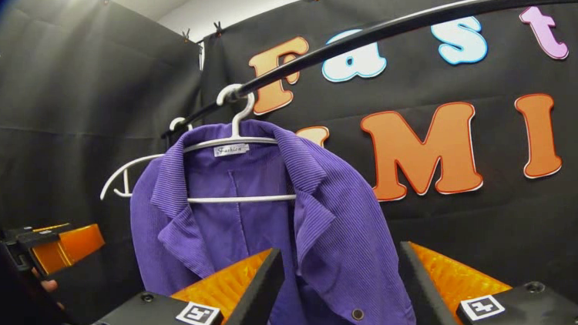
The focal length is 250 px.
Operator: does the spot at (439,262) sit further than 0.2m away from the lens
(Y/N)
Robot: N
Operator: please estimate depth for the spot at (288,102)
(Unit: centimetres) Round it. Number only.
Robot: 90
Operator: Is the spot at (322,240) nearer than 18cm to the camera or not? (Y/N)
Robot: N
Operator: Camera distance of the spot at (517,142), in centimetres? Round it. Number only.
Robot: 50
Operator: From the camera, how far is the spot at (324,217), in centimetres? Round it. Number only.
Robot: 29
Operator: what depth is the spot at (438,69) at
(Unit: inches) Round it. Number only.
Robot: 25
